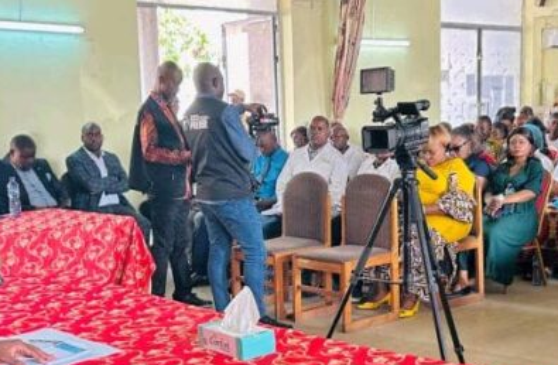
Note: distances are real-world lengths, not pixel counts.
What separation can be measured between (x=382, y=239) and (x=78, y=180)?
237cm

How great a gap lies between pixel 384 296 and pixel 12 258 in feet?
8.32

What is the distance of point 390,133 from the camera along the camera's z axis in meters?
3.53

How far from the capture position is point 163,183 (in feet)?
17.2

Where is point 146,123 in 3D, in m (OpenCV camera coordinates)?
(-0.74, -0.32, 5.12)

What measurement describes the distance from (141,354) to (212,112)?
8.43ft

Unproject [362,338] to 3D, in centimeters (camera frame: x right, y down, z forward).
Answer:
(44, 82, 466)

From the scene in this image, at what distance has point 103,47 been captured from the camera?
7.31 meters

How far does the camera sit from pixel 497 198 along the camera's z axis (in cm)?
562

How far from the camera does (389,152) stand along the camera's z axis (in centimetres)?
364

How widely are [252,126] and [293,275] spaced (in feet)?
3.78

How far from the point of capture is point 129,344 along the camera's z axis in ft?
7.06

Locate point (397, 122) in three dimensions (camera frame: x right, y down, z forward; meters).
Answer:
(0.47, -0.24, 3.58)

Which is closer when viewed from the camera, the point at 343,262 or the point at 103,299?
the point at 103,299

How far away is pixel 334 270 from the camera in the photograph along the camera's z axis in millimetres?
4782

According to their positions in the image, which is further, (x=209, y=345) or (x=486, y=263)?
(x=486, y=263)

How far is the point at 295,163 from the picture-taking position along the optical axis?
22.7 ft

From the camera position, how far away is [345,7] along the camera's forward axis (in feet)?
29.9

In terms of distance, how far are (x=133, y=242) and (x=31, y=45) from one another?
3.59 m

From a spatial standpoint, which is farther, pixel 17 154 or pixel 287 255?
pixel 17 154

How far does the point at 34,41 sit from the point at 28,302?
4589mm

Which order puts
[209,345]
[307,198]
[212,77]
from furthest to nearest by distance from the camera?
[307,198]
[212,77]
[209,345]

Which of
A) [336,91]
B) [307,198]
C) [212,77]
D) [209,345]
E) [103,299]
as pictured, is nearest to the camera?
[209,345]
